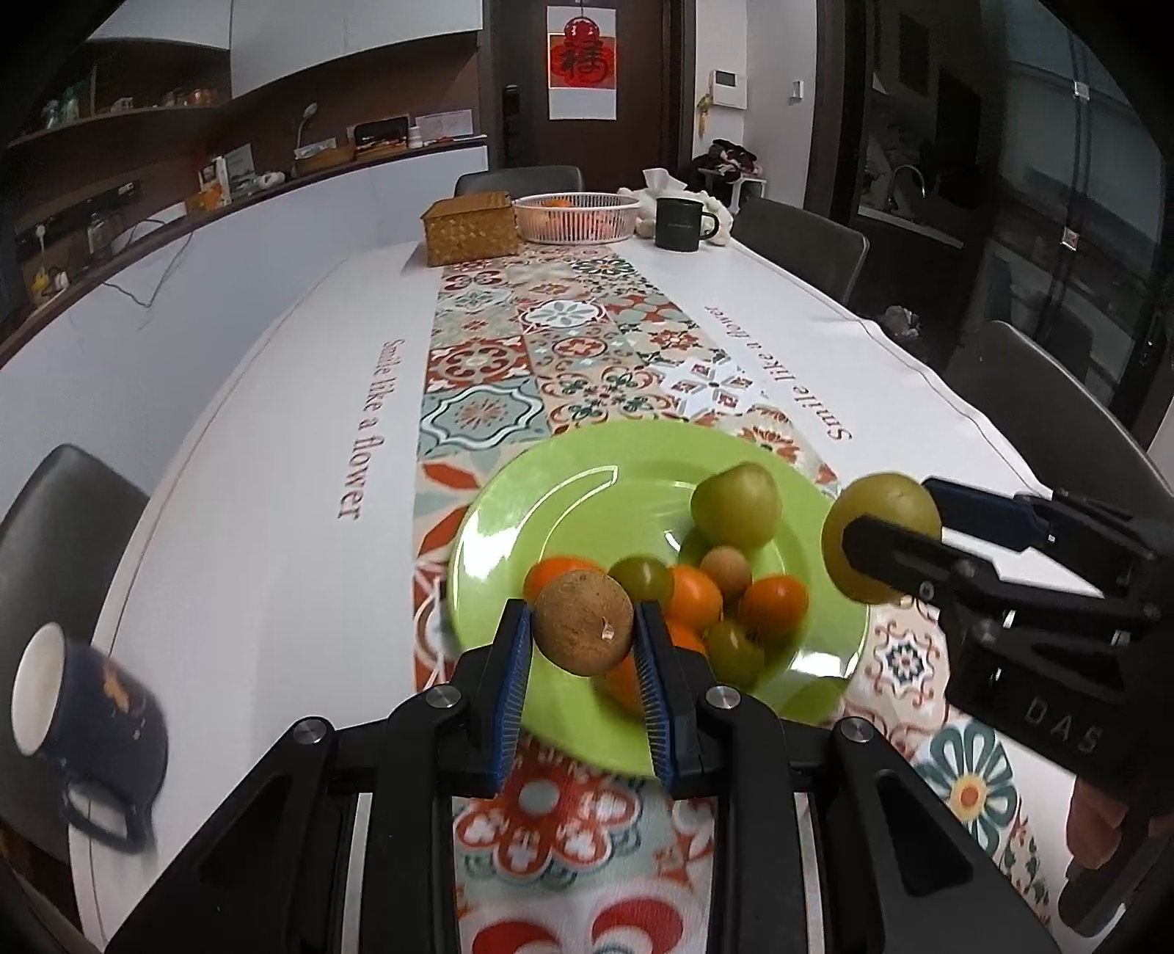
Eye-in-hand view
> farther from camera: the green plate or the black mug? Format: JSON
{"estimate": "black mug"}
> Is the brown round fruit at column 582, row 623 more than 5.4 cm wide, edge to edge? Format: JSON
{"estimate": false}
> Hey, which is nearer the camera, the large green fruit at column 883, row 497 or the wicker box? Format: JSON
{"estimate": "large green fruit"}
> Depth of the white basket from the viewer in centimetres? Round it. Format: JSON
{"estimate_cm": 69}
